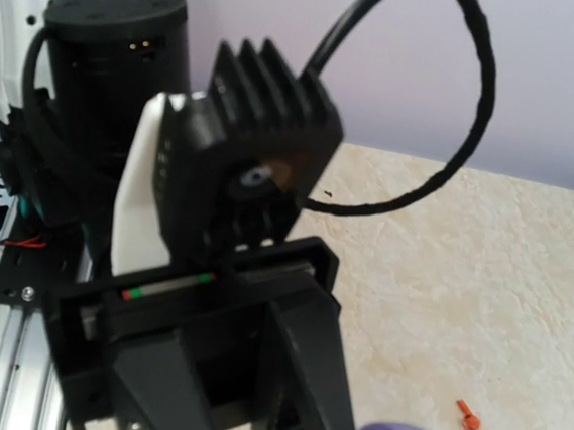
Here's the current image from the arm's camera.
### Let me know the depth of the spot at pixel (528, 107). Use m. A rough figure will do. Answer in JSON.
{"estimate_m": 0.65}

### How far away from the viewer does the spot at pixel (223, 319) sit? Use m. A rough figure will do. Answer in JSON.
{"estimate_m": 0.15}

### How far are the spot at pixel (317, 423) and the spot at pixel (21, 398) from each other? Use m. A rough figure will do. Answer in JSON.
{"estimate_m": 0.32}

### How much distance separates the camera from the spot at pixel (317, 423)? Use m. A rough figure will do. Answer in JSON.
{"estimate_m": 0.13}

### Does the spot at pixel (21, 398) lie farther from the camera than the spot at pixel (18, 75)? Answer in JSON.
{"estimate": true}

